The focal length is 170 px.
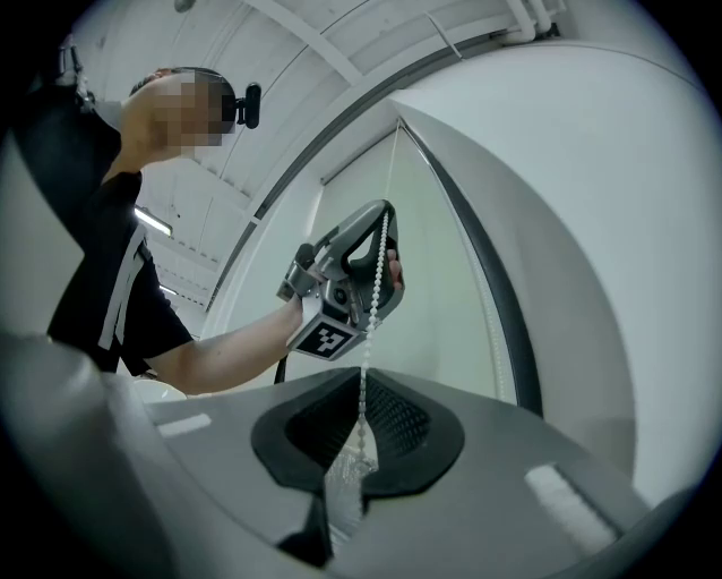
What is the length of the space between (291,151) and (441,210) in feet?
4.250

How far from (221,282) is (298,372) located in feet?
11.224

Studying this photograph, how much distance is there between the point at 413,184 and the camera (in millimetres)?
503

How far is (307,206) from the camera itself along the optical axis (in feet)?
3.196

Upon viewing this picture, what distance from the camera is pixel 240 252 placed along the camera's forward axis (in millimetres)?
2105

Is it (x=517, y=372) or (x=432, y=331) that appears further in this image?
(x=432, y=331)

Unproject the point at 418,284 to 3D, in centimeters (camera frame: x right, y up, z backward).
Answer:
(12.4, 1.0, -35.9)

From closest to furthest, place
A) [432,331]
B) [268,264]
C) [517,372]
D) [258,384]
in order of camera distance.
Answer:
[517,372] → [432,331] → [258,384] → [268,264]

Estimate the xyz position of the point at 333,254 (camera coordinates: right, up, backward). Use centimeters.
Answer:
(-3.3, 4.1, -19.8)

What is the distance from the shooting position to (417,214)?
440mm

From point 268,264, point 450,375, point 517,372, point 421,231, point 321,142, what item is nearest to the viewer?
point 517,372

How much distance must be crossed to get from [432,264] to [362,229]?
0.230 m

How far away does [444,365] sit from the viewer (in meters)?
0.264

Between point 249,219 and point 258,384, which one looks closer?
point 258,384

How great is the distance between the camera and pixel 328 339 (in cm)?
17.3

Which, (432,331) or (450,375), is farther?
(432,331)

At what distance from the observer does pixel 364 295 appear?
0.202m

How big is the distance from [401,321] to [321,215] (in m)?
0.791

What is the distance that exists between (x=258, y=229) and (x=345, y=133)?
1.280m

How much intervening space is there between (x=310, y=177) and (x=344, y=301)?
1.264m

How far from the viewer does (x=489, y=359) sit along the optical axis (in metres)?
0.220

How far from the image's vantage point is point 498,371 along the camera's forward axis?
0.204 meters

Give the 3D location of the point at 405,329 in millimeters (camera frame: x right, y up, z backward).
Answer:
(91, -81, -339)
